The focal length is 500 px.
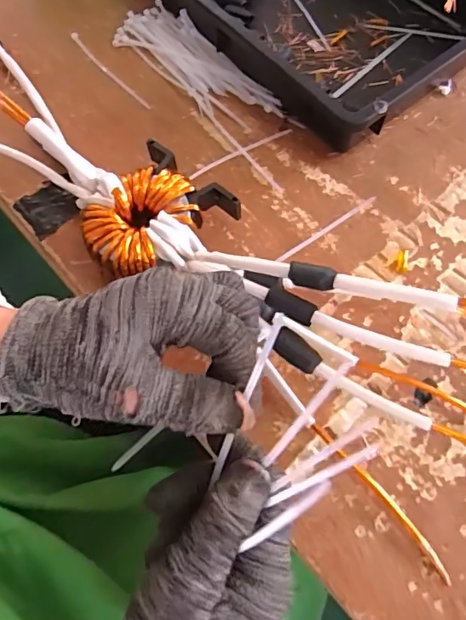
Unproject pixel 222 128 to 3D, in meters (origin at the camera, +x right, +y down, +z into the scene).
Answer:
(-0.010, -0.175, 0.453)

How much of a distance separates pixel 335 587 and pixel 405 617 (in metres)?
0.039

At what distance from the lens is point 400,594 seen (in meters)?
0.329

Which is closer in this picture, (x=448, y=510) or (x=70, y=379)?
(x=70, y=379)

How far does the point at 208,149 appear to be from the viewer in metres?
0.446

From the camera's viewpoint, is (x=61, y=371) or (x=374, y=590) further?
(x=374, y=590)

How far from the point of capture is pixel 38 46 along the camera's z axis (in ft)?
1.637

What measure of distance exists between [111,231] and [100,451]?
0.199 metres

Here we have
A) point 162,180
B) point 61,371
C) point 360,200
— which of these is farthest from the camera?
point 360,200

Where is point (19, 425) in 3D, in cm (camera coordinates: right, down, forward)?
(-18.7, 9.3, 46.1)

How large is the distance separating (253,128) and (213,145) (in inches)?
1.65

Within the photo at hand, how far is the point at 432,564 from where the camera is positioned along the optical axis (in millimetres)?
333

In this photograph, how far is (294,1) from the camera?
1.692 ft

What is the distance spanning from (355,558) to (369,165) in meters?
0.293

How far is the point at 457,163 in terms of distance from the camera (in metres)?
0.433

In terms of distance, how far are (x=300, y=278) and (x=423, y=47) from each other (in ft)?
1.140

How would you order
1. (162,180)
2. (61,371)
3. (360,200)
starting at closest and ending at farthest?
1. (61,371)
2. (162,180)
3. (360,200)

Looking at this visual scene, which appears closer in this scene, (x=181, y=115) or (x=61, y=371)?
(x=61, y=371)

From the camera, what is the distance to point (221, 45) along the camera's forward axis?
1.488 feet

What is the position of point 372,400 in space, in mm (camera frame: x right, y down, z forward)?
(79, 47, 308)

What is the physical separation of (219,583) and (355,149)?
34.6 centimetres

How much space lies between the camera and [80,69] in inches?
19.22

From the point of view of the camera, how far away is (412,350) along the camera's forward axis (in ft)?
0.986
